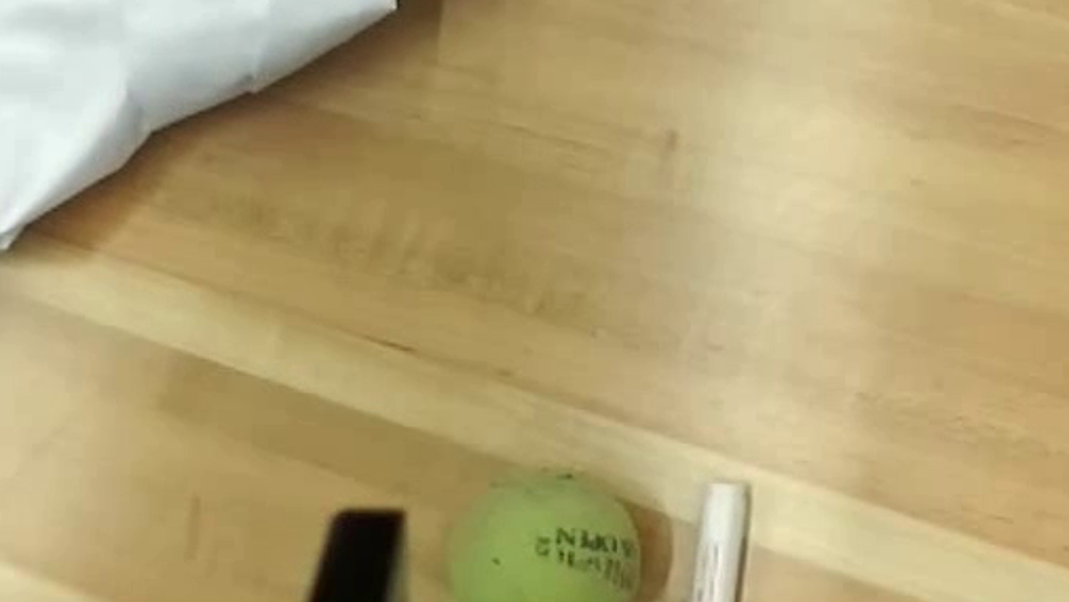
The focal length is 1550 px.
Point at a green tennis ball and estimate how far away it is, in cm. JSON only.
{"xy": [541, 554], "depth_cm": 49.3}
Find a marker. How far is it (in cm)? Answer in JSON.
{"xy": [729, 501], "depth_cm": 52.5}
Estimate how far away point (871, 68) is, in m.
0.525
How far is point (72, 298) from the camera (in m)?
0.616
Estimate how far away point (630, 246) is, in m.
0.549
